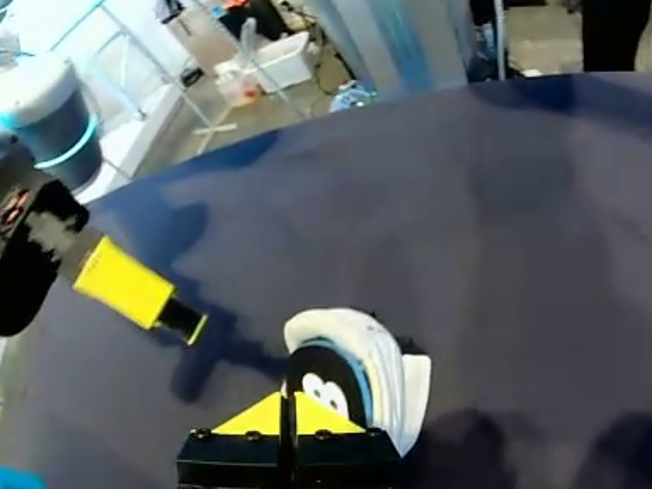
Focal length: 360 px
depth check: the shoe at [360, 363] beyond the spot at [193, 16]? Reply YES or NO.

NO

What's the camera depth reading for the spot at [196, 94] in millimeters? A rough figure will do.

2917

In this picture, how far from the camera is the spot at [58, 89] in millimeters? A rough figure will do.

252

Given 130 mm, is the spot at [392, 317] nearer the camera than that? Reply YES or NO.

NO

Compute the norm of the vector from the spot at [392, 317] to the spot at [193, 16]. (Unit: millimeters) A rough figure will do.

2940

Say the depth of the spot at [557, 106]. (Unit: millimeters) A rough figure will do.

338

